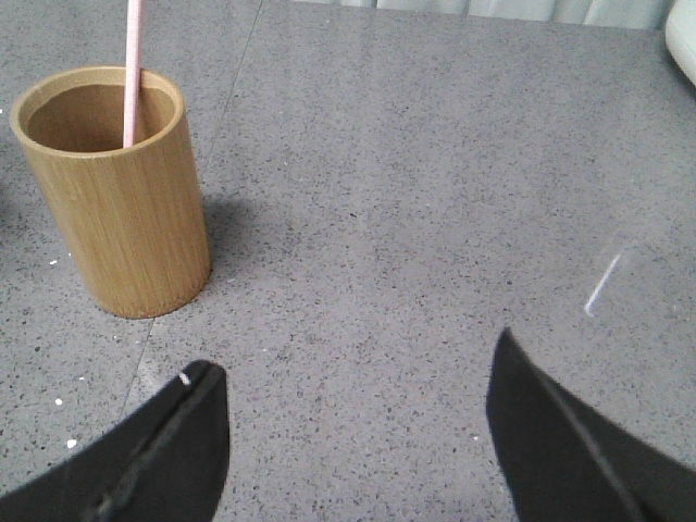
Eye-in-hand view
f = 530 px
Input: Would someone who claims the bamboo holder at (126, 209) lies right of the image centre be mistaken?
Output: yes
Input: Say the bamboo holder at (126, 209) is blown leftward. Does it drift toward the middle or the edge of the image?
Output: the edge
